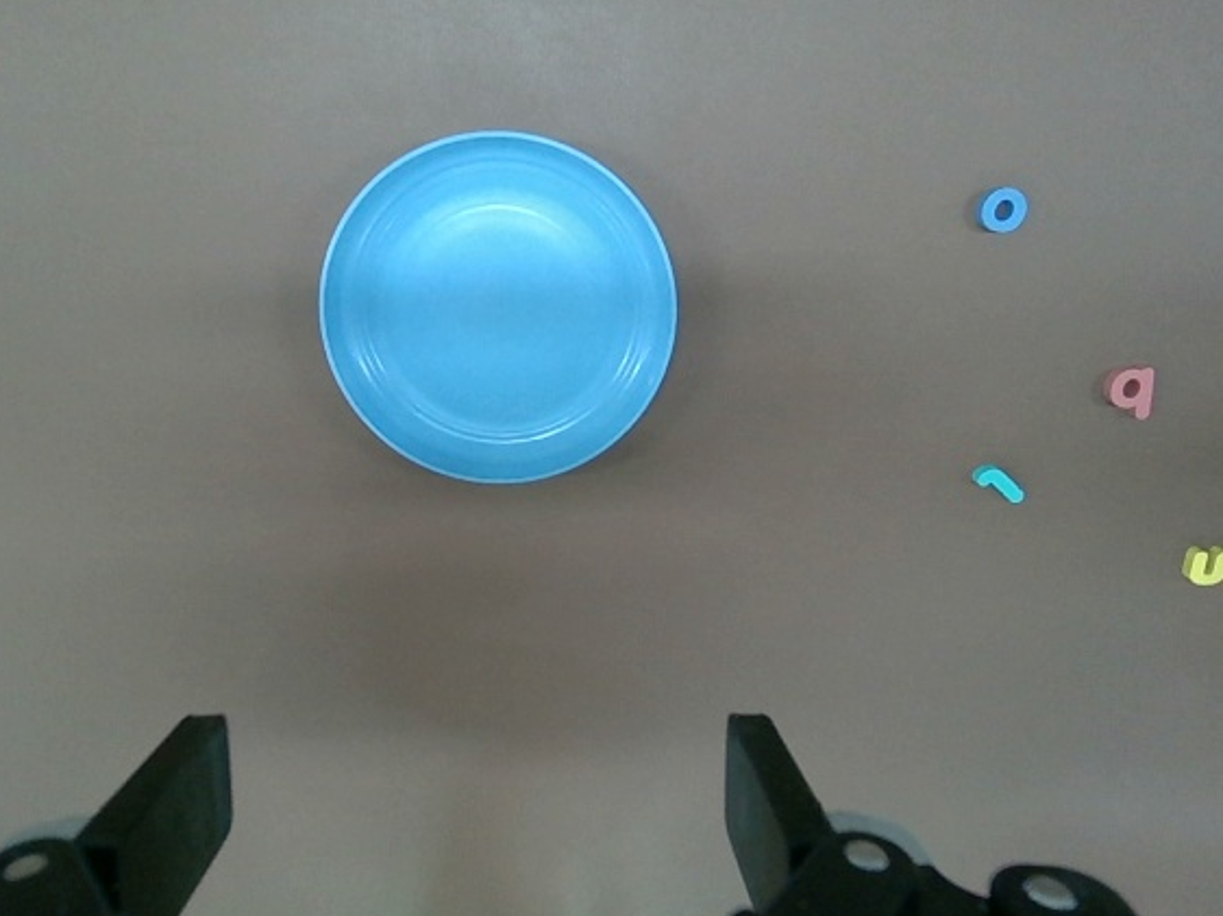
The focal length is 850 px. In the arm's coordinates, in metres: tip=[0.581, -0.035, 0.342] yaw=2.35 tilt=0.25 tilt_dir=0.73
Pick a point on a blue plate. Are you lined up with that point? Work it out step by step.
Blue plate: at (497, 307)
Spot straight below the gripper: (522, 324)
Offset right in the picture ≈ -0.014 m
Offset up in the picture ≈ 0.010 m
Picture right, in the arm's axes = (cos(yaw), sin(yaw)) = (cos(2.35), sin(2.35)) = (-0.703, 0.711)
Picture up, in the arm's axes = (-sin(yaw), cos(yaw)) = (-0.711, -0.703)
Move = offset right × picture right + offset up × picture up = -0.014 × (-0.703, 0.711) + 0.010 × (-0.711, -0.703) = (0.003, -0.017) m
Target = tip + move = (0.581, -0.035) + (0.003, -0.017) = (0.584, -0.052) m
Distance to move = √(0.003² + (-0.017)²) = 0.017 m
Lined up (within 0.02 m)? 0.017 < 0.02, so yes
